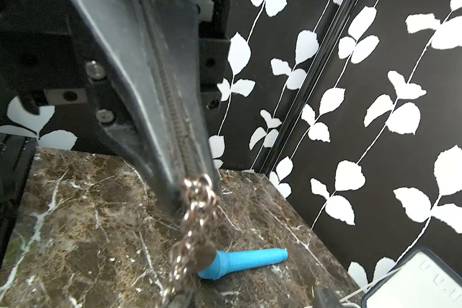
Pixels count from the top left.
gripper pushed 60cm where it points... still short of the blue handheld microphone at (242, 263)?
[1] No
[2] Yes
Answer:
[1] No
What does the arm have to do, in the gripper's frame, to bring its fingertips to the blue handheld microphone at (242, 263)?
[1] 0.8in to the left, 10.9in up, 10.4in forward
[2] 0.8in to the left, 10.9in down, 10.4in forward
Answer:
[2] 0.8in to the left, 10.9in down, 10.4in forward
